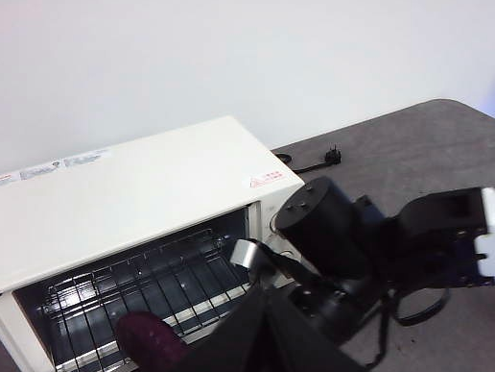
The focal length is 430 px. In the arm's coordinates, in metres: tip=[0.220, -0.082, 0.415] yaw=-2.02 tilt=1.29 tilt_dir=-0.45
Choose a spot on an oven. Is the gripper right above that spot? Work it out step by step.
Oven: at (124, 192)
Where the gripper would land: below the picture
Offset right in the picture ≈ -0.168 m
Offset up in the picture ≈ 0.346 m
Picture right, in the arm's axes = (cos(yaw), sin(yaw)) = (cos(-2.02), sin(-2.02)) = (-0.434, -0.901)
Picture up, in the arm's axes = (-sin(yaw), cos(yaw)) = (0.901, -0.434)
Move = offset right * picture right + offset up * picture up = -0.168 * (-0.434, -0.901) + 0.346 * (0.901, -0.434) = (0.385, 0.001) m
Goal = tip + move = (0.220, -0.082) + (0.385, 0.001) = (0.605, -0.081) m
Distance to move = sqrt(0.385^2 + 0.001^2) = 0.385 m
Lined up (within 0.02 m)? 0.385 >= 0.02, so no
